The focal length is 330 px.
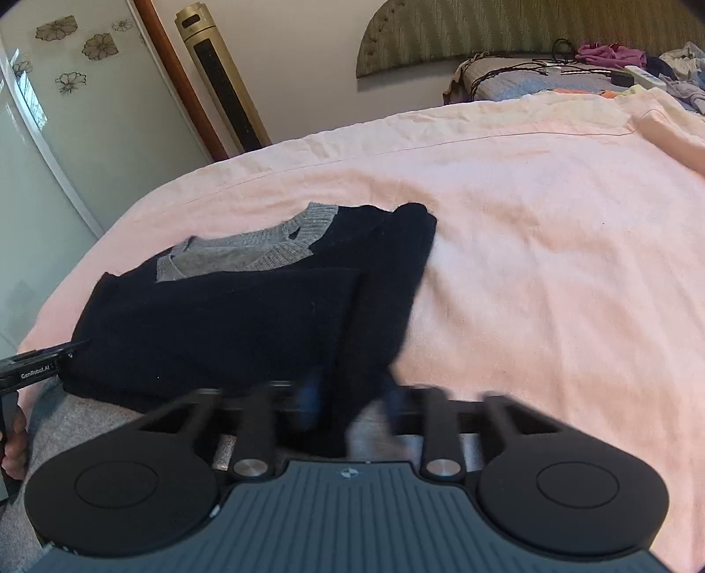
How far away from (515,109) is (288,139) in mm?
1118

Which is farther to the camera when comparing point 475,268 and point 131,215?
point 131,215

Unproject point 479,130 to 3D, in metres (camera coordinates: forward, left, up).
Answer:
(0.319, -0.146, 0.188)

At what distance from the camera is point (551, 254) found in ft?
0.533

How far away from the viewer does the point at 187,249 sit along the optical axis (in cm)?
32.7

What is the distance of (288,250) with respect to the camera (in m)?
0.243

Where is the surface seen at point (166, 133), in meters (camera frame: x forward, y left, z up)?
(1.091, 0.769, 0.676)

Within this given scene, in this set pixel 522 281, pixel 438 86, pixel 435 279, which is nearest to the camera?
pixel 522 281

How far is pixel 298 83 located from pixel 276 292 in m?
1.210

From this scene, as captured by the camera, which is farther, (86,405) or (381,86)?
(381,86)

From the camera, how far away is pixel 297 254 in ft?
0.786

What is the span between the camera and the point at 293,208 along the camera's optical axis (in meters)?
0.302

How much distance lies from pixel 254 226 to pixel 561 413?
0.295 meters

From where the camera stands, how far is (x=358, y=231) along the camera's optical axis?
22.9 centimetres

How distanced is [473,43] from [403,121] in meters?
0.809

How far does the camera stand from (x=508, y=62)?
0.680 metres

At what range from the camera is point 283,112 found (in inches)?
46.10
